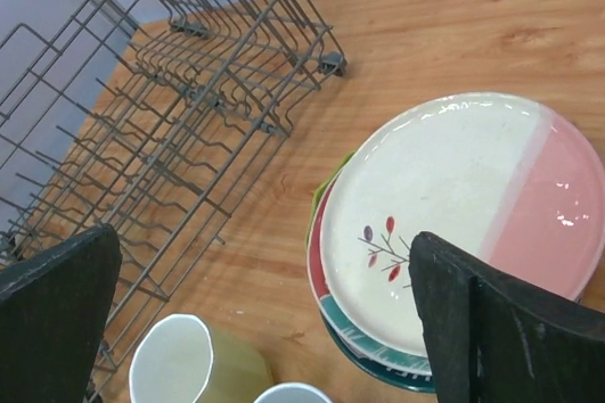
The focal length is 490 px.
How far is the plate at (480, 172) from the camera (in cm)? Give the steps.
True size ≈ 20.9 cm
Edge pixels: (324, 267), (600, 164)
Apparent size = √((600 − 324)² + (267 − 164)²) = 295 px
Depth = focal length × true size / apparent size = 490 × 20.9 / 295 = 34.7 cm
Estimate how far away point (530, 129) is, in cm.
35.3
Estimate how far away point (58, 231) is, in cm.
77.0
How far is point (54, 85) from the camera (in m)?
0.915
